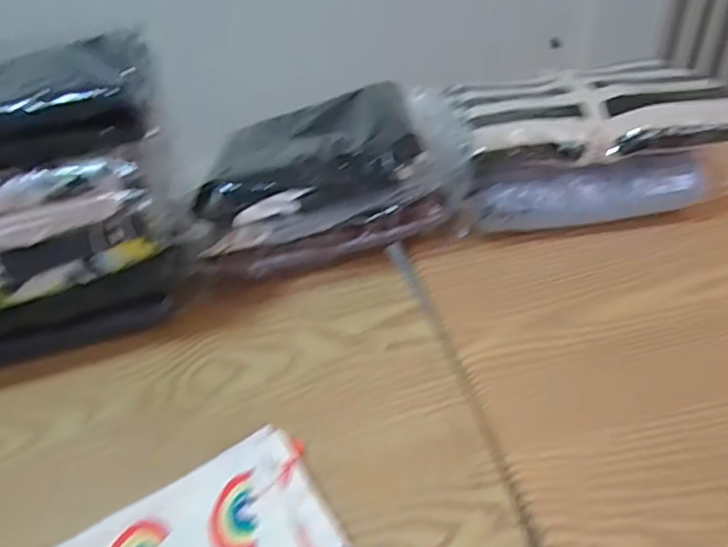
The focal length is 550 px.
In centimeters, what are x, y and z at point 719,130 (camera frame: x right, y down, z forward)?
(32.1, -12.9, 50.5)

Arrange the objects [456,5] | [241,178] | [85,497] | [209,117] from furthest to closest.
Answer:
1. [456,5]
2. [209,117]
3. [241,178]
4. [85,497]

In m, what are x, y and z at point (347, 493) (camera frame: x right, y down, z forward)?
(-0.012, 0.151, 0.379)

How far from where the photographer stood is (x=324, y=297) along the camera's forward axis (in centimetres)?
52.4

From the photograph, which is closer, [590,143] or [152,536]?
[152,536]

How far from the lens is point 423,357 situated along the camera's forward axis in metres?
0.465

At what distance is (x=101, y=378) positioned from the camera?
18.31 inches

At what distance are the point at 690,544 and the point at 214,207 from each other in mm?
419

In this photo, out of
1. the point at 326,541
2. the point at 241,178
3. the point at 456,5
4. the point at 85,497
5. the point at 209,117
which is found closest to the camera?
the point at 326,541

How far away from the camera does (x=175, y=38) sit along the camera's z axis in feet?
3.539

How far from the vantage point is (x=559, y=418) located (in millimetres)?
401

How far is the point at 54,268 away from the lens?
1.433 ft

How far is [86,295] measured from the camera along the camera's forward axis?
0.478 metres

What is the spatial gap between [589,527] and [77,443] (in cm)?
36.9

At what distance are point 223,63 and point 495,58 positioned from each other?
699mm

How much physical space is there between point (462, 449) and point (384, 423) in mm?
61

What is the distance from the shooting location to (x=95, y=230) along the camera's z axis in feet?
1.402

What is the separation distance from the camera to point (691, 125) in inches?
19.61

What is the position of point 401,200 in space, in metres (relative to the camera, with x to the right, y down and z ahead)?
(0.036, -0.070, 0.529)

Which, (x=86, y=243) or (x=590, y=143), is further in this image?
(x=590, y=143)

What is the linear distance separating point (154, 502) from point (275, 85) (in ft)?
3.476

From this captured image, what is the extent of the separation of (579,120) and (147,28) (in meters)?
0.856

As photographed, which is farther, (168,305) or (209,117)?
(209,117)
